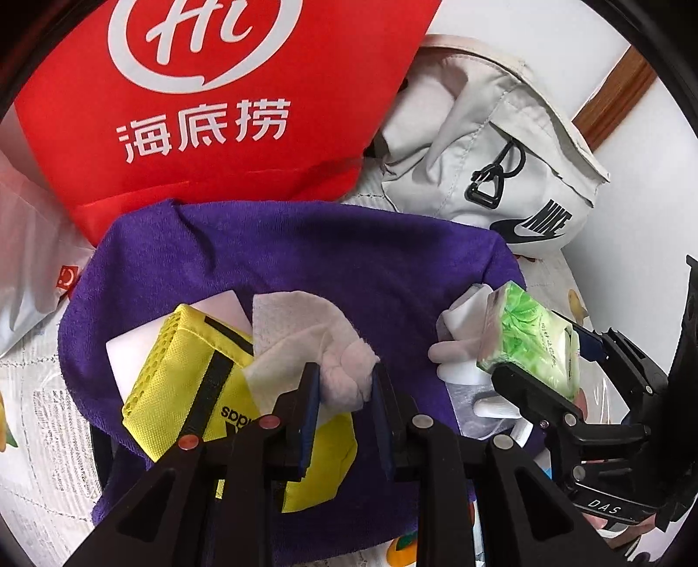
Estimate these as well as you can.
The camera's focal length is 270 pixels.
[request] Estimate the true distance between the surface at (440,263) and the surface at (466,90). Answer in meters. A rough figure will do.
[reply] roughly 0.14 meters
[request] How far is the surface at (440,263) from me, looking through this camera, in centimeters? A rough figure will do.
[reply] 22 centimeters.
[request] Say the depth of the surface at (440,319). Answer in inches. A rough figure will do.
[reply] 7 inches from the camera.
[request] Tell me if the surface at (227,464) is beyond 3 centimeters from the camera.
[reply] Yes.
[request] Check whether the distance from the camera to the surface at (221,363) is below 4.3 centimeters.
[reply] No.
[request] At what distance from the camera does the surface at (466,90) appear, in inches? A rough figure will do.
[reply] Its depth is about 5 inches.
